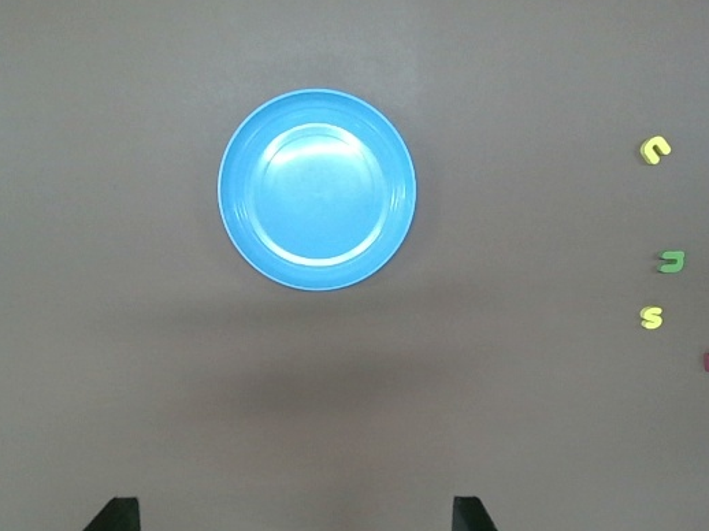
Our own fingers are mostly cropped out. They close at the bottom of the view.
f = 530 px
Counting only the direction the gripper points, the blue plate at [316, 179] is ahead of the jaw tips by 15.6 inches.
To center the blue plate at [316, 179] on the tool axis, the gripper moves 0.2 inches to the left and 6.3 inches up.
